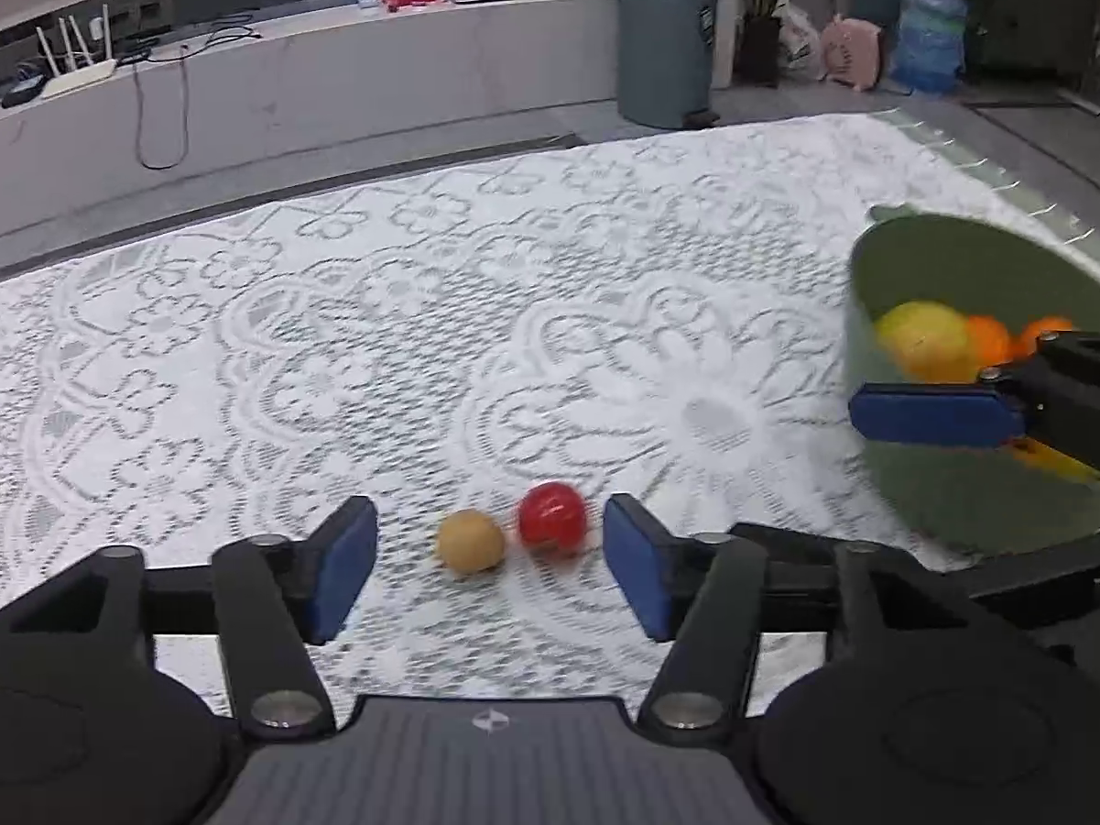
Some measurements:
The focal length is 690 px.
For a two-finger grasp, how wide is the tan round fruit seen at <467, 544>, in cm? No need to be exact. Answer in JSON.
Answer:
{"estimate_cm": 3}
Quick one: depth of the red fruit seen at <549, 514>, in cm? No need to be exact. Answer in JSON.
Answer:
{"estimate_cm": 26}
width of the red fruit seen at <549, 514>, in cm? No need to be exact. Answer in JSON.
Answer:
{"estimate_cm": 3}
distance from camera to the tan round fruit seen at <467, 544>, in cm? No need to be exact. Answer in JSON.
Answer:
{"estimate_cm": 25}
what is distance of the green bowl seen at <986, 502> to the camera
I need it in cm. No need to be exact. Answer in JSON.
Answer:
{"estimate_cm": 21}
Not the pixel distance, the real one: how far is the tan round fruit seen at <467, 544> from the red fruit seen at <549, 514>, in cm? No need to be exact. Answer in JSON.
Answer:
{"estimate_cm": 3}
